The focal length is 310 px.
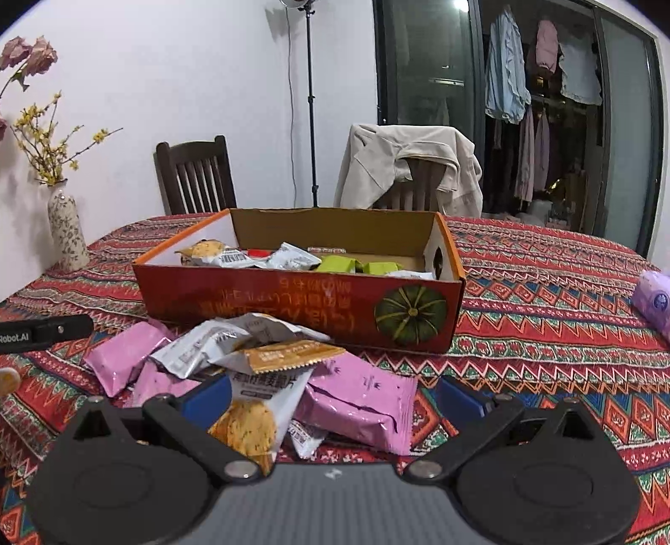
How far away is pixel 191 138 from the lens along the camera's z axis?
3.292 ft

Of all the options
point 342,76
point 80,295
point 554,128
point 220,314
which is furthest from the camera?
point 554,128

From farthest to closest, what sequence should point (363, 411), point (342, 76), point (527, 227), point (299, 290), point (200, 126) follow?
1. point (342, 76)
2. point (200, 126)
3. point (527, 227)
4. point (299, 290)
5. point (363, 411)

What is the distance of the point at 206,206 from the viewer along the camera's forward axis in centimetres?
110.4

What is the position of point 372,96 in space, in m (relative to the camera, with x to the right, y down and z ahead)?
(0.230, -1.090, 1.711)

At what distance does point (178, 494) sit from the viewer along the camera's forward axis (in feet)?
0.133

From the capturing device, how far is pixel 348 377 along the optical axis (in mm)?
195

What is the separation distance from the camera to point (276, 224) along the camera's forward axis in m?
0.477

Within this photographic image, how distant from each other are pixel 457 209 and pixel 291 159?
1.072 meters

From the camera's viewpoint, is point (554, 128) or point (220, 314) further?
point (554, 128)

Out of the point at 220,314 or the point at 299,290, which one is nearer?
the point at 299,290

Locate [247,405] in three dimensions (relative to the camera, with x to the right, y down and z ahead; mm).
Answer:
(-51, 77, 166)

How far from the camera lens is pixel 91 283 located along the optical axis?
418 millimetres

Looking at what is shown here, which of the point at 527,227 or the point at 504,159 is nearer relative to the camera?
the point at 527,227

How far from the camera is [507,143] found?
2659mm

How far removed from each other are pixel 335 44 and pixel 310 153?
0.731 meters

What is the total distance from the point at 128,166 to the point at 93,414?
3.066 feet

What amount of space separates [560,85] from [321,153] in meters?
2.373

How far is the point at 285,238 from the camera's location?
0.483m

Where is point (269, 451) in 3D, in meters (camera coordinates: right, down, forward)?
(-0.034, 0.091, 0.141)

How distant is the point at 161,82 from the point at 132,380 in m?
1.023

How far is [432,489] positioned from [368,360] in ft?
0.674

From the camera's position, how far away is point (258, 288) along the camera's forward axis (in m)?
0.259
